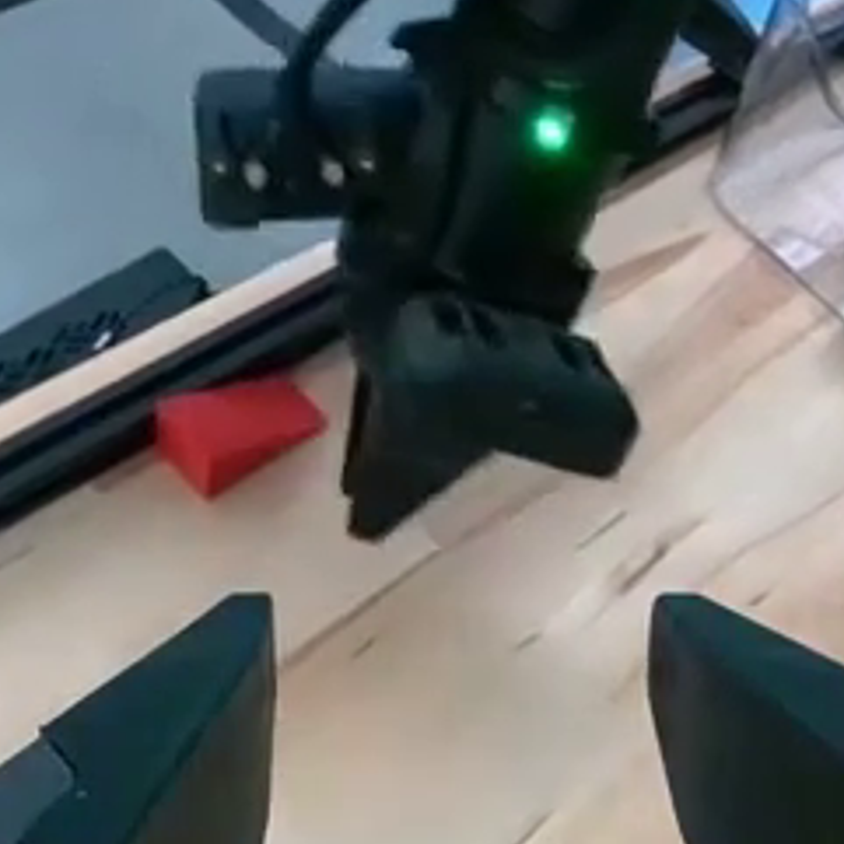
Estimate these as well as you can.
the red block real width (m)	0.033
